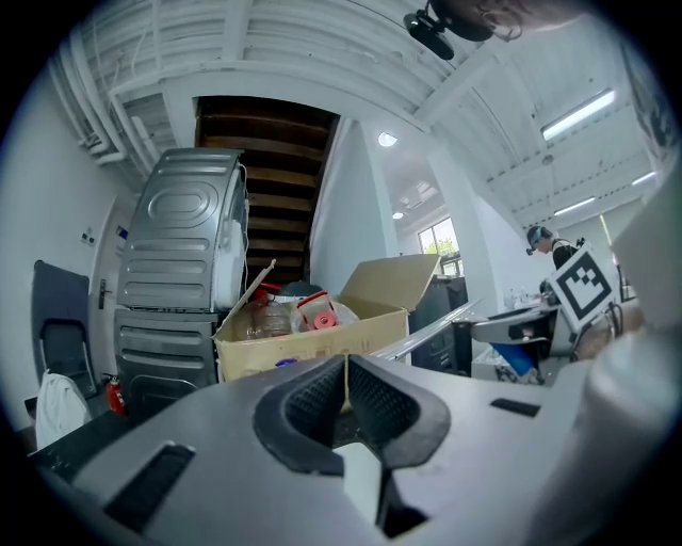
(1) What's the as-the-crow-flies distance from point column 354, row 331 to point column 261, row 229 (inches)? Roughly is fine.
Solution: ~70 in
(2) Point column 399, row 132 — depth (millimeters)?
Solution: ~1174 mm
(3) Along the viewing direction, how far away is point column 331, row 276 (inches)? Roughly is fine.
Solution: ~62 in
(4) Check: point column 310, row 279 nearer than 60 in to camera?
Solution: No
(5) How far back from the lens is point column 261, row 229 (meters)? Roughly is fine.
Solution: ~1.73 m
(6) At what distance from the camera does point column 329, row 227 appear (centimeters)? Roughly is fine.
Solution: ~168 cm
